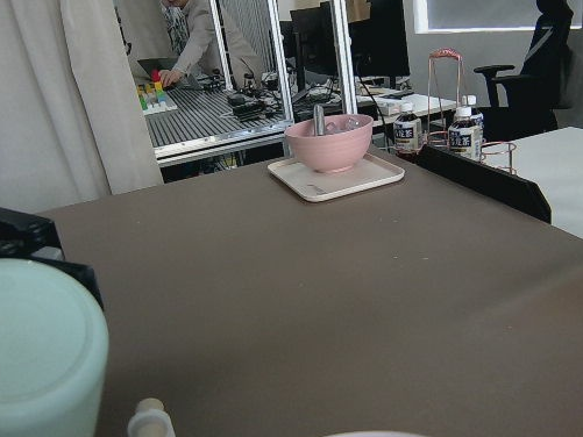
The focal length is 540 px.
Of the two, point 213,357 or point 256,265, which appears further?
point 256,265

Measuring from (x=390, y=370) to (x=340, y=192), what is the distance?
20.83 inches

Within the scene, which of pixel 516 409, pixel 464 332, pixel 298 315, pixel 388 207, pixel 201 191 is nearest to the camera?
pixel 516 409

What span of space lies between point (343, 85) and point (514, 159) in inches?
19.05

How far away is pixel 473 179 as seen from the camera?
3.125 ft

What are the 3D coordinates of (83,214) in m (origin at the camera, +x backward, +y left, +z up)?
(-1.181, 0.447, 0.009)

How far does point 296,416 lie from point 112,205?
0.846 m

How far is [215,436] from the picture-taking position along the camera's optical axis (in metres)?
0.493

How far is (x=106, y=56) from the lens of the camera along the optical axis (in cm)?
168.3

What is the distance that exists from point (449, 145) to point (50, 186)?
1304 millimetres

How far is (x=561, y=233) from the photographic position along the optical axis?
0.740m

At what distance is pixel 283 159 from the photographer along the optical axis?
1322 mm

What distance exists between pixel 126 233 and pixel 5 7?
1.017 m

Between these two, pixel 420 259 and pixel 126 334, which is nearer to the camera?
pixel 126 334

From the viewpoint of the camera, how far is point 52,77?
167.6 cm

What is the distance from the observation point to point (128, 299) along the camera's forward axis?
77.2cm

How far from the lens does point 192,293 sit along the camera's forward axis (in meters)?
0.758

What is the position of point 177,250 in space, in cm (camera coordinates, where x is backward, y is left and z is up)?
(-90.9, 18.9, -5.3)

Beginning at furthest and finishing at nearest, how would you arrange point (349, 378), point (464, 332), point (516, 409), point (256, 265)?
point (256, 265) > point (464, 332) > point (349, 378) > point (516, 409)

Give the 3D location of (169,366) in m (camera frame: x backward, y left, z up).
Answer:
(-0.605, 0.134, -0.163)

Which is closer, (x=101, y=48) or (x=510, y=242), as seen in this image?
(x=510, y=242)

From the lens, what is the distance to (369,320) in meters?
0.622

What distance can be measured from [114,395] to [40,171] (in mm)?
1379
